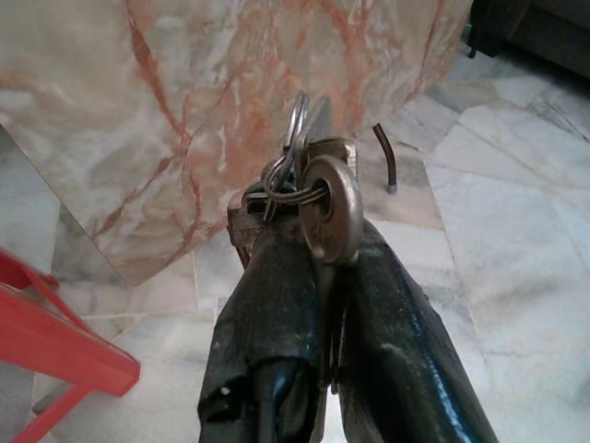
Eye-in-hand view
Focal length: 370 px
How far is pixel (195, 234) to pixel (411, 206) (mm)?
627 mm
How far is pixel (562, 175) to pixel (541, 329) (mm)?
521 mm
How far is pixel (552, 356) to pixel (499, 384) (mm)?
147 mm
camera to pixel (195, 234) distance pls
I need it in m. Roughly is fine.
0.60 m
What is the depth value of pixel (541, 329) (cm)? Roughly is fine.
83 cm
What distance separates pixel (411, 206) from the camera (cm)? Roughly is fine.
100 cm
